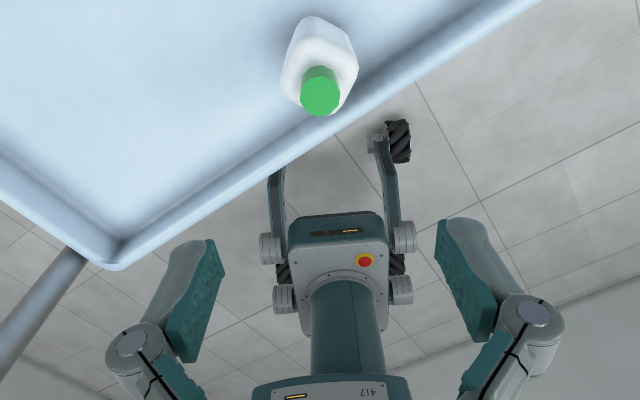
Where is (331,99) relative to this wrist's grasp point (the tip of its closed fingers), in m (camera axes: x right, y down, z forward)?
(0.006, -0.083, 0.128)

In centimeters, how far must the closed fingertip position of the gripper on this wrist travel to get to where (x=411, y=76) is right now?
27.5

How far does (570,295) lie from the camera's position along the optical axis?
1694 mm

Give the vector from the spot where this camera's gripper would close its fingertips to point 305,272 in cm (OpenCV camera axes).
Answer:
(-3.9, 17.2, 82.0)

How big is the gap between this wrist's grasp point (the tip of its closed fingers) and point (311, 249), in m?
0.783

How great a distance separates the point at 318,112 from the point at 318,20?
0.125m

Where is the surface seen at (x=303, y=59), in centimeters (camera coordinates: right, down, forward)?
(-1.2, -10.2, 26.5)

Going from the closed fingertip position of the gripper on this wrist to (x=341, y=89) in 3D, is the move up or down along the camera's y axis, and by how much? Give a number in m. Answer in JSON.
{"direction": "up", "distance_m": 0.099}

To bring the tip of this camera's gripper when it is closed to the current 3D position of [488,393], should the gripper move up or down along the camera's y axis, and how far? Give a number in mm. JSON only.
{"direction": "down", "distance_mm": 22}

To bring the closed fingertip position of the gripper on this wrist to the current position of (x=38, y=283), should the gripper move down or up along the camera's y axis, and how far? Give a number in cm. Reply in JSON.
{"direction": "down", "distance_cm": 8.2}

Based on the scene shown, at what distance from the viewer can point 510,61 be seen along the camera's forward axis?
3.593 feet

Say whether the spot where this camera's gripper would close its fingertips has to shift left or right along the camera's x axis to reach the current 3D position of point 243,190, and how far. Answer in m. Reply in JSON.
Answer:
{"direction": "left", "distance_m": 0.089}

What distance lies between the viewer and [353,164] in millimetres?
1285

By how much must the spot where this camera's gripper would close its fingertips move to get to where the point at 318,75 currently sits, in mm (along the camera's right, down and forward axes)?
(-3, -97, 122)

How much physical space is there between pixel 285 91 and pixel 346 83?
0.155 feet

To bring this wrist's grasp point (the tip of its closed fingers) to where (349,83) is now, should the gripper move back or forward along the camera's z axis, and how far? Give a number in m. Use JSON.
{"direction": "forward", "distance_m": 0.159}

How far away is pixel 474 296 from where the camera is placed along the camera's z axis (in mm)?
90

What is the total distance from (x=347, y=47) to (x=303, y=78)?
52mm

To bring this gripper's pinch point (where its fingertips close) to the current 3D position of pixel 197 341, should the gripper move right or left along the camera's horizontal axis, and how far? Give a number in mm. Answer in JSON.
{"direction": "left", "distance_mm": 35}

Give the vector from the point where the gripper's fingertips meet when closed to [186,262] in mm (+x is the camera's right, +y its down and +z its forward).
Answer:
(-41, 3, -13)
